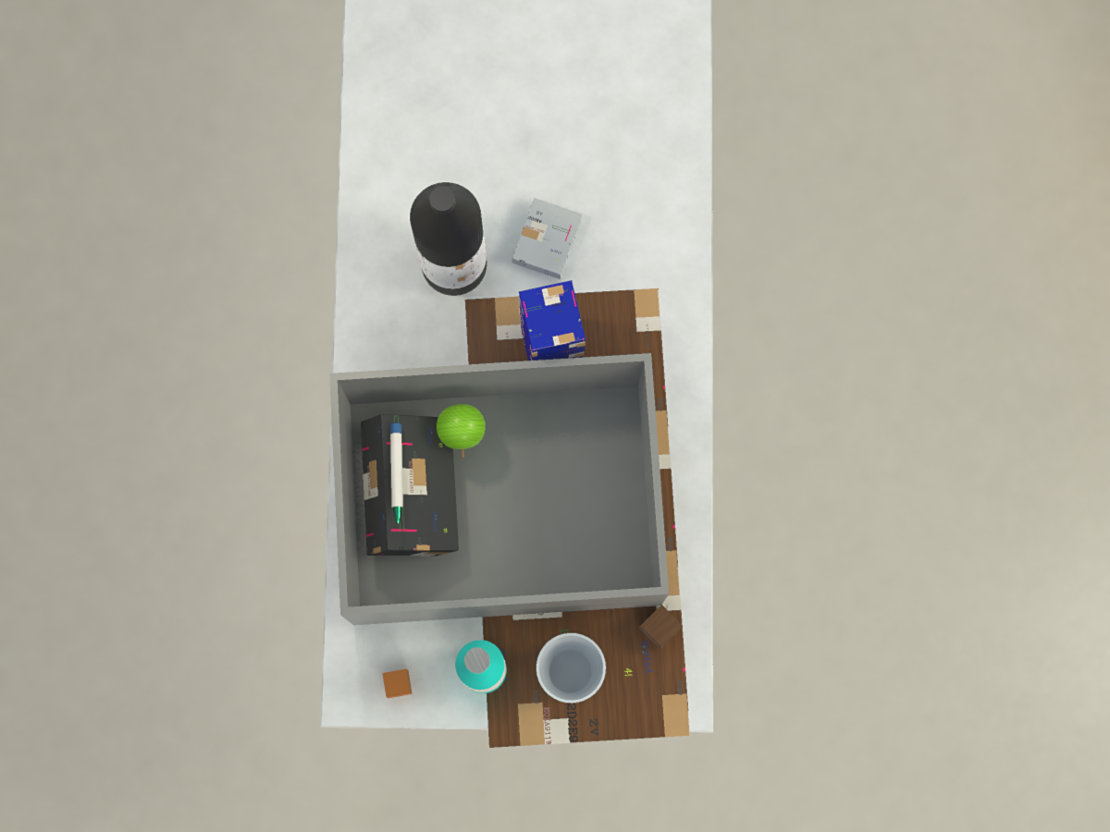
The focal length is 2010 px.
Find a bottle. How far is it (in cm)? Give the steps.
Position in the image: (449, 238)
Opposite edges: (415, 243), (483, 234)
Size in the image = sqrt((483 - 415)^2 + (243 - 234)^2) = 69 px
Physical size ≈ 8.4 cm
Depth = focal length * physical size / size in the image = 2010 * 8.4 / 69 = 244.7 cm
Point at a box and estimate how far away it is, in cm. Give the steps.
Position in the image: (551, 323)
Opposite edges: (543, 287), (558, 358)
Size in the image = sqrt((558 - 543)^2 + (358 - 287)^2) = 73 px
Physical size ≈ 9.4 cm
Depth = focal length * physical size / size in the image = 2010 * 9.4 / 73 = 258.8 cm
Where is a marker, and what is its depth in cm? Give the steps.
Position in the image: (396, 471)
Opposite edges: (395, 423), (397, 527)
Size in the image = sqrt((397 - 395)^2 + (527 - 423)^2) = 104 px
Physical size ≈ 13.3 cm
Depth = focal length * physical size / size in the image = 2010 * 13.3 / 104 = 257.0 cm
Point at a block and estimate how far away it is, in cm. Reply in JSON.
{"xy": [660, 627], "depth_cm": 256.9}
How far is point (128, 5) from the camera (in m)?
3.629
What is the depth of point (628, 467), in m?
2.641
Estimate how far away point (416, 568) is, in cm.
261.7
